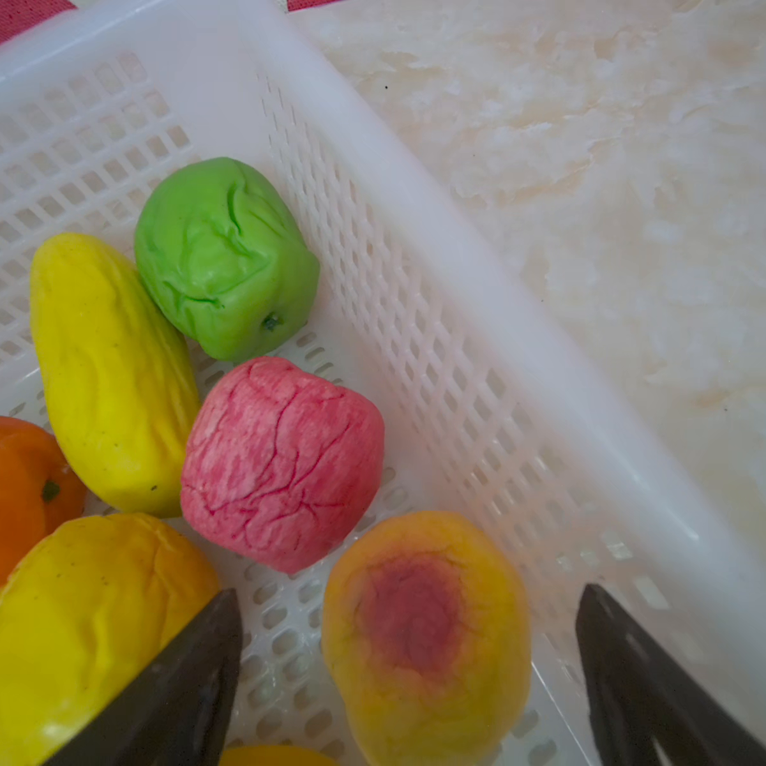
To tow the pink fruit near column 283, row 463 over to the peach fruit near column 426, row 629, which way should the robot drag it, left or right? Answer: right
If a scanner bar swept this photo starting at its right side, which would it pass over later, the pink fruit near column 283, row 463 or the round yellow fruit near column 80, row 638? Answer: the round yellow fruit
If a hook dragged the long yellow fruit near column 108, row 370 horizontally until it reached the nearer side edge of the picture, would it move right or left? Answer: left
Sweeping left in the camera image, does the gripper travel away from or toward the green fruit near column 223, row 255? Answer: toward
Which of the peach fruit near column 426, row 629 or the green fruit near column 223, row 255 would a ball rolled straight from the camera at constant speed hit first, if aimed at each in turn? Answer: the peach fruit
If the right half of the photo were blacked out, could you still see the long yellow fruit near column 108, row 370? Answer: yes
